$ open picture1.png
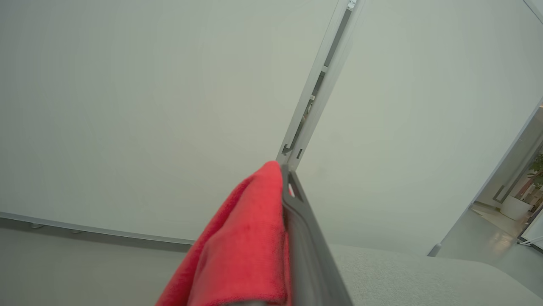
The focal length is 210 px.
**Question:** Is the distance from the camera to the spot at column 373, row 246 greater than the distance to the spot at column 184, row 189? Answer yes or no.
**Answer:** yes

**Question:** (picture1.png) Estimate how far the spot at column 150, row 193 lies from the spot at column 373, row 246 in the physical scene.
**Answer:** They're about 0.892 m apart.

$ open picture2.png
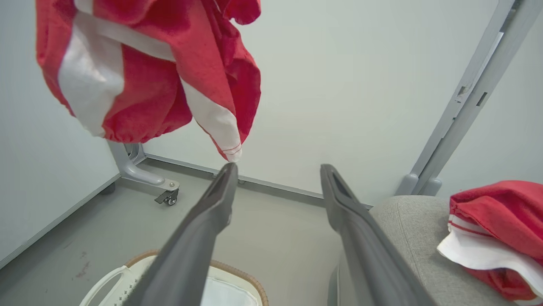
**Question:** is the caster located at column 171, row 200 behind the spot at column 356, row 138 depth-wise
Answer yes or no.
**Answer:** yes

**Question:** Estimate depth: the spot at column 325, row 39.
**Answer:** The depth is 0.499 m.

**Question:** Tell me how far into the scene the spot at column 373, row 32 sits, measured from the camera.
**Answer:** It's roughly 0.469 m from the lens.

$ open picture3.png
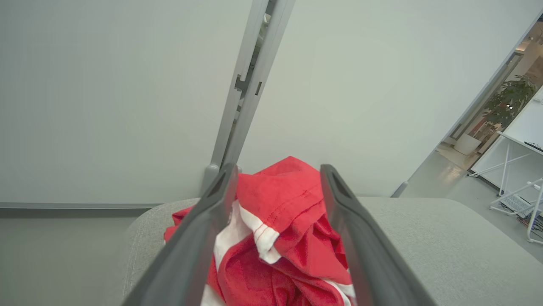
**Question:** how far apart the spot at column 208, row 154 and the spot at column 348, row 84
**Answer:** About 0.443 m.

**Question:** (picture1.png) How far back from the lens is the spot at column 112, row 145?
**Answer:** Approximately 0.551 m.

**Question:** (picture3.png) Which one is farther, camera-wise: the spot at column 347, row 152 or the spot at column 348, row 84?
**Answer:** The spot at column 347, row 152 is deeper.

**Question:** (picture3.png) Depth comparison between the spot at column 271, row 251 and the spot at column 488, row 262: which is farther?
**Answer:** That's the spot at column 488, row 262.

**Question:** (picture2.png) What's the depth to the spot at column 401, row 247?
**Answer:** 0.300 m or so.

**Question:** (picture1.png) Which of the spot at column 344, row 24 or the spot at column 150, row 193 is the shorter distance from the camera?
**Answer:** The spot at column 344, row 24, by the look of it.

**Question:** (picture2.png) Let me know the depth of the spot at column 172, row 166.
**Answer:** Roughly 0.903 m.

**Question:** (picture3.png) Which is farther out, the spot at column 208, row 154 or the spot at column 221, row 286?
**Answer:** The spot at column 208, row 154 is the more distant one.

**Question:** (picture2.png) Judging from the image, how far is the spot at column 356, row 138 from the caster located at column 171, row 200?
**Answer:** It comes to 0.633 m.

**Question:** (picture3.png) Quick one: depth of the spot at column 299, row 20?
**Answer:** 0.458 m or so.

